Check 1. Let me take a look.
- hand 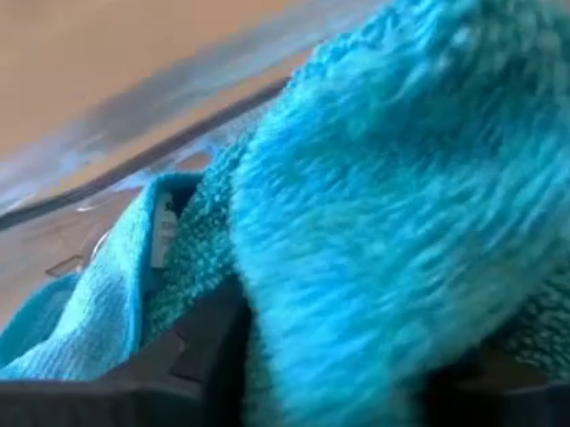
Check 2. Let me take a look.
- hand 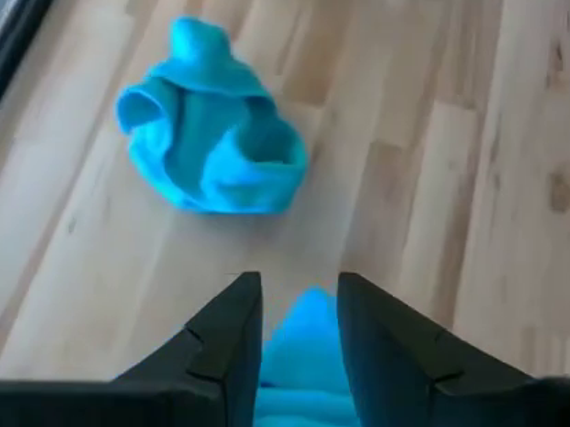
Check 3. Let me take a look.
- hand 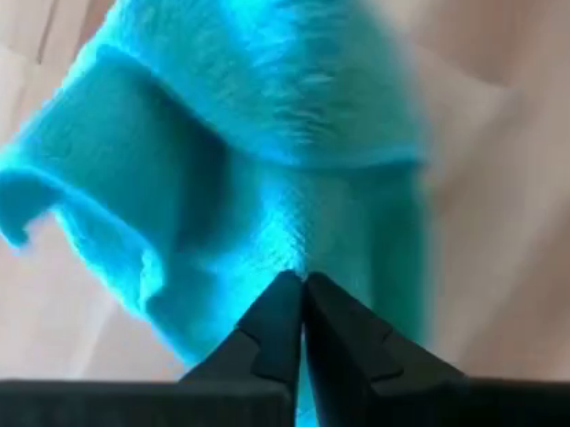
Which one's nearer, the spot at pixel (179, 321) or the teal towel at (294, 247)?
The teal towel at (294, 247)

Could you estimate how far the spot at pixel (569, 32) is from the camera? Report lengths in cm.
Approximately 15.7 cm

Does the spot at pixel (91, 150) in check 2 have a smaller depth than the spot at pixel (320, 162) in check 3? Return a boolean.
False

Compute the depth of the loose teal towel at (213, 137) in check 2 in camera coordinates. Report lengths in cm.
Approximately 31.2 cm

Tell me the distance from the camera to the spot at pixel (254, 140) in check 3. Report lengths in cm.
Approximately 11.6 cm

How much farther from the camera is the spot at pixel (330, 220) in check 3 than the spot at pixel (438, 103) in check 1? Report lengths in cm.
5.0 cm

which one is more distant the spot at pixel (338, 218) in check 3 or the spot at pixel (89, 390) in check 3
The spot at pixel (338, 218) in check 3

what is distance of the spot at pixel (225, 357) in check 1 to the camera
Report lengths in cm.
Approximately 6.9 cm

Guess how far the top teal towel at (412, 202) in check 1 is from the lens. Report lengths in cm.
Approximately 7.0 cm

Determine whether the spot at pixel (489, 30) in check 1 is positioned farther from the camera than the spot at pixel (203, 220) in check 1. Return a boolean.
False

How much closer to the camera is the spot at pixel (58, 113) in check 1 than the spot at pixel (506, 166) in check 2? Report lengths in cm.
22.1 cm

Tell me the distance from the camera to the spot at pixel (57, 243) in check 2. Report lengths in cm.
Approximately 34.1 cm

